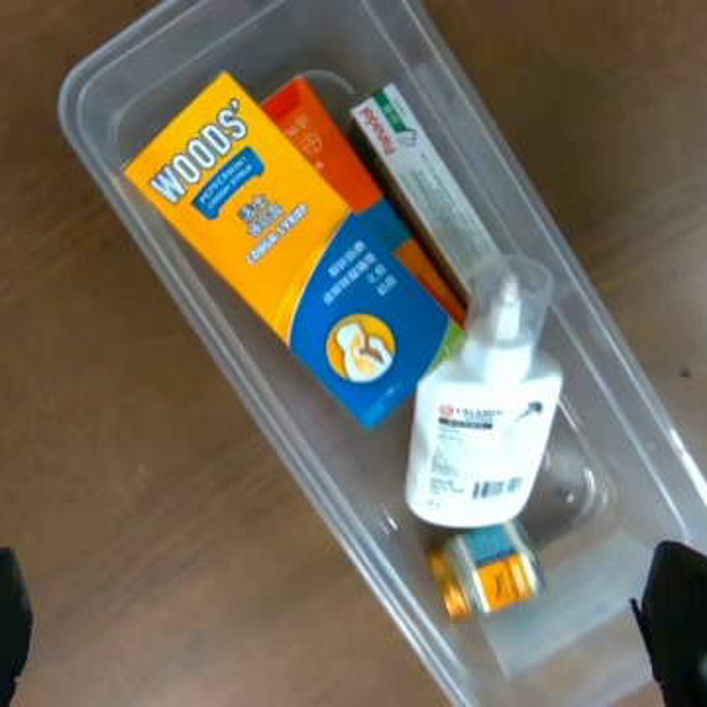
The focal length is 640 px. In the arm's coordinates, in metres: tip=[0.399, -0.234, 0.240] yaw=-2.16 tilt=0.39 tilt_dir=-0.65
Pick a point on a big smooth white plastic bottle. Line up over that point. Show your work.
Big smooth white plastic bottle: at (486, 403)
Going straight down, the gripper lands at: (328, 386)
Gap right in the picture ~ 0.067 m
Gap up in the picture ~ 0.003 m
Picture right, in the arm's axes = (cos(yaw), sin(yaw)) = (cos(-2.16), sin(-2.16)) = (-0.556, -0.831)
Picture up, in the arm's axes = (-sin(yaw), cos(yaw)) = (0.831, -0.556)
Move = gap right * picture right + gap up * picture up = 0.067 * (-0.556, -0.831) + 0.003 * (0.831, -0.556) = (-0.035, -0.057) m
Goal = tip + move = (0.399, -0.234) + (-0.035, -0.057) = (0.364, -0.291) m
Distance to move = sqrt((-0.035)**2 + (-0.057)**2) = 0.067 m
Lined up before the move (within 0.02 m)? 0.067 >= 0.02, so no
